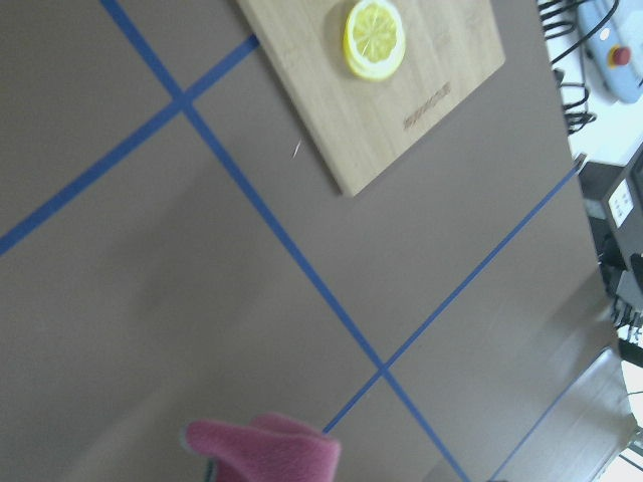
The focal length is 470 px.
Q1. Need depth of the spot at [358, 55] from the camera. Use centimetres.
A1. The spot at [358, 55] sits about 40.6 cm away.

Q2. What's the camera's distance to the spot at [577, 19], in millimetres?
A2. 692 mm, roughly.

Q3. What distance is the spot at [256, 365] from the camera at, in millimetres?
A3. About 486 mm.

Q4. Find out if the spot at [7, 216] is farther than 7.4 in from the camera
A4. yes

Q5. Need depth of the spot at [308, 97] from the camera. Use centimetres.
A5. The spot at [308, 97] sits about 41.5 cm away.

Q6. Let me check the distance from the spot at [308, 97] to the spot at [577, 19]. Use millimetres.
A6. 522 mm or so.

